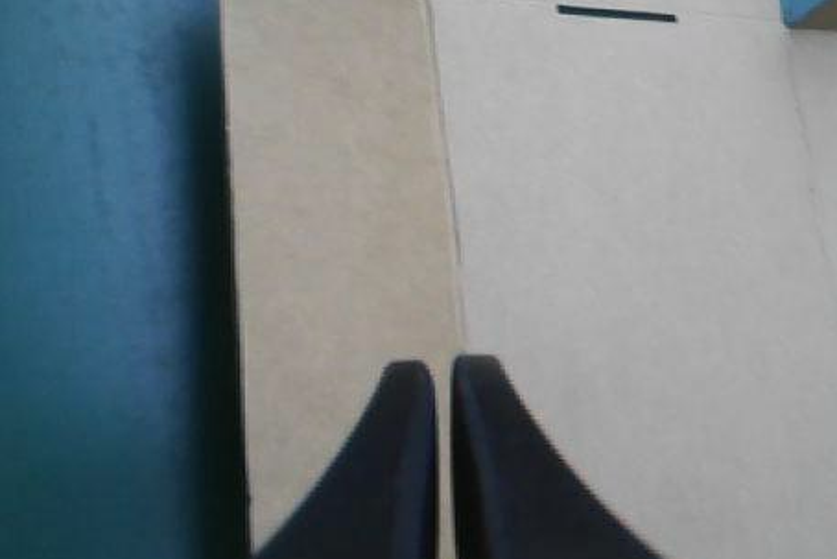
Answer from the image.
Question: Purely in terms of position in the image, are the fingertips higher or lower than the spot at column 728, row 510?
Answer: higher

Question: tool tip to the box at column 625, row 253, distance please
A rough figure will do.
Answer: 25 centimetres

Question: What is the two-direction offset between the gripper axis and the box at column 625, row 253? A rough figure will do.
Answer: right: 8 centimetres / down: 8 centimetres

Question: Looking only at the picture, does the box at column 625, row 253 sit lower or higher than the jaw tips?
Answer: higher

